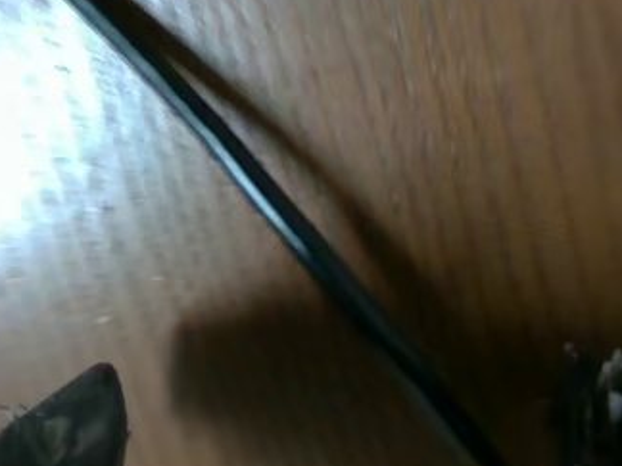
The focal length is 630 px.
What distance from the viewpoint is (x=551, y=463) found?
0.347 feet

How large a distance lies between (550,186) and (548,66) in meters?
0.018

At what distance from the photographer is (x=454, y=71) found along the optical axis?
0.088 metres

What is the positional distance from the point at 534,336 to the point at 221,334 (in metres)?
0.051

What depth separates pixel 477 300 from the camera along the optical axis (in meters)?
0.098

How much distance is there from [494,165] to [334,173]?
24 mm

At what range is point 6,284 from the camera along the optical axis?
108mm

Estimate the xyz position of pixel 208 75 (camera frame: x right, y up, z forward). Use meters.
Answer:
(-0.015, 0.024, 0.093)

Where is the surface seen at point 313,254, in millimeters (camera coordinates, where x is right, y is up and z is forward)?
(1, -3, 98)

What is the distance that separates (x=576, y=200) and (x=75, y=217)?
79mm

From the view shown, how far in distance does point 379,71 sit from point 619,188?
39 millimetres

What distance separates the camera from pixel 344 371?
0.105 m

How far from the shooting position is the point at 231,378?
0.108m

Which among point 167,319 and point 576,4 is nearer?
point 576,4

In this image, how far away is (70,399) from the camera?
0.267ft

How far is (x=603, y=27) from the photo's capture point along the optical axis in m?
0.083

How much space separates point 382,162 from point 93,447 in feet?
0.186

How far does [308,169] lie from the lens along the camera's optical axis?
0.095m

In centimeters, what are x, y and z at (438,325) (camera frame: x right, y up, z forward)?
(2.1, -1.5, 10.0)
